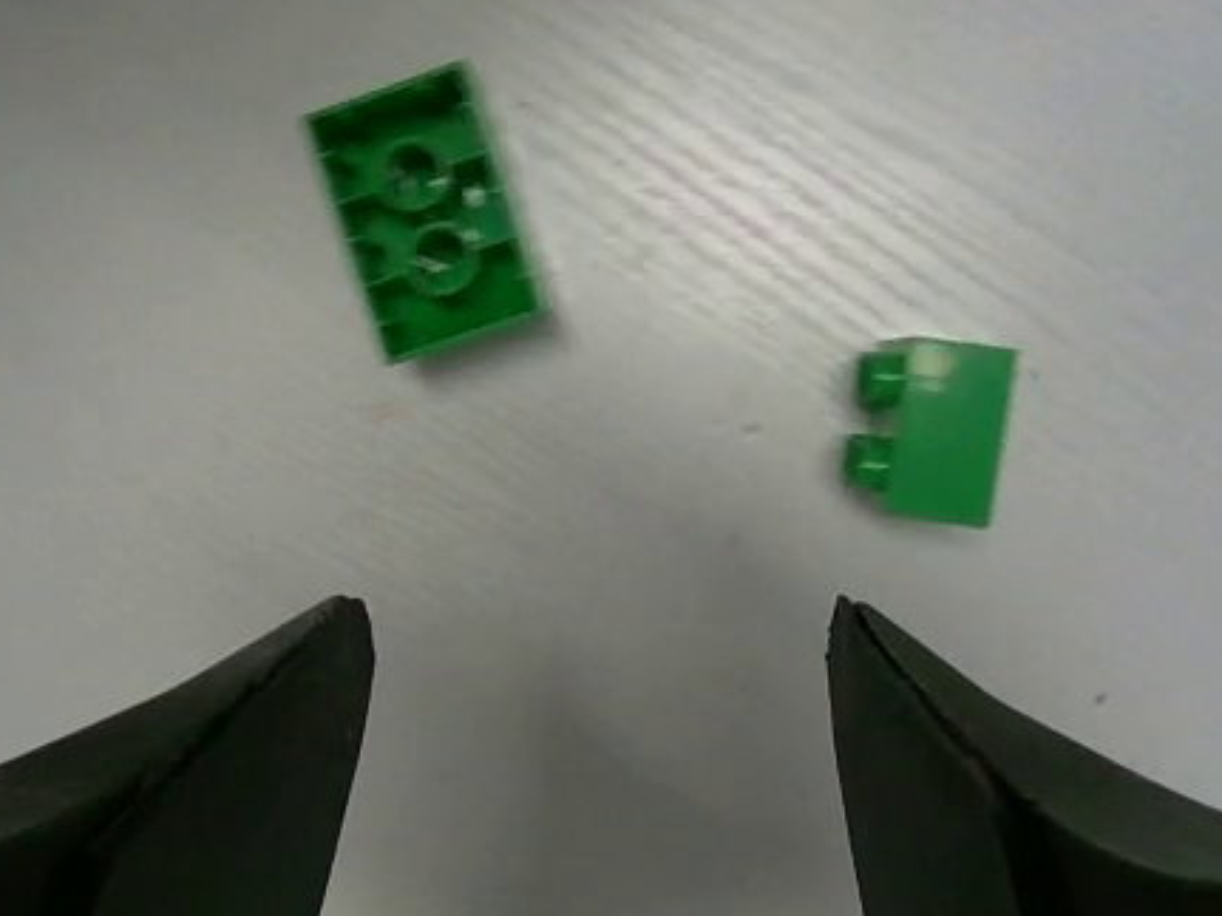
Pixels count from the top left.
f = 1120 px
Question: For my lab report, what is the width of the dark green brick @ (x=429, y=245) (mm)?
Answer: That'd be about 31 mm.

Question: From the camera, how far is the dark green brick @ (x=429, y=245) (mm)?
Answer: Close to 206 mm.

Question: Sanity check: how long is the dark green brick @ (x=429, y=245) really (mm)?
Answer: around 47 mm

